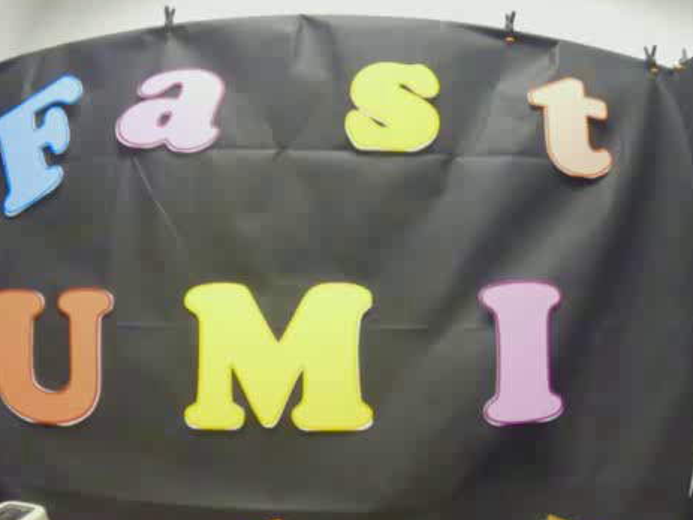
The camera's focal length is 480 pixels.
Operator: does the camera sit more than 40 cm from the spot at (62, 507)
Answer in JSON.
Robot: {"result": true}
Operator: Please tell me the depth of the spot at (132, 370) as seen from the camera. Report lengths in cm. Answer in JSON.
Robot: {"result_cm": 85.5}
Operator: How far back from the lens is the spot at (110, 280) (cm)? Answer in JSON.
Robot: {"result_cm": 89.3}
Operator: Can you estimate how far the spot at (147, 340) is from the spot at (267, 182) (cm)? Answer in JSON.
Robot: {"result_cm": 41.8}
